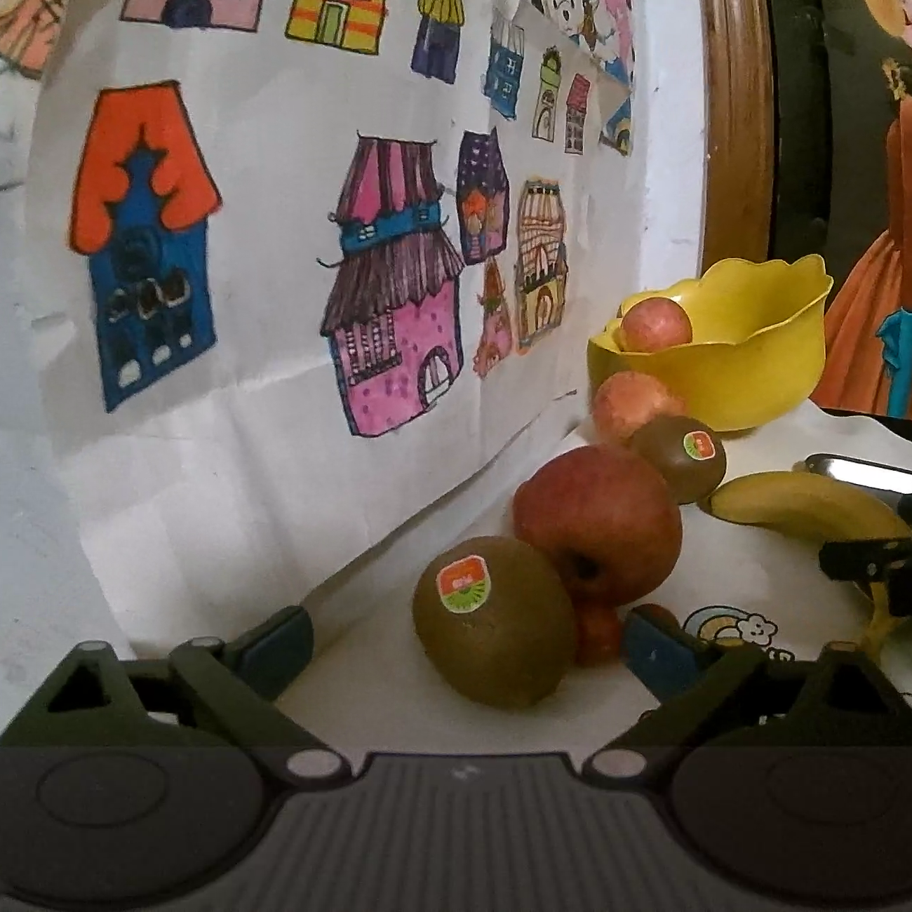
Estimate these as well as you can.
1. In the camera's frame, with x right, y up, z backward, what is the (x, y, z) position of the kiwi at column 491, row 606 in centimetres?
(0.8, -3.8, -16.8)
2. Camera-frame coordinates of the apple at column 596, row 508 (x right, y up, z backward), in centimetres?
(5.0, -0.8, -19.8)
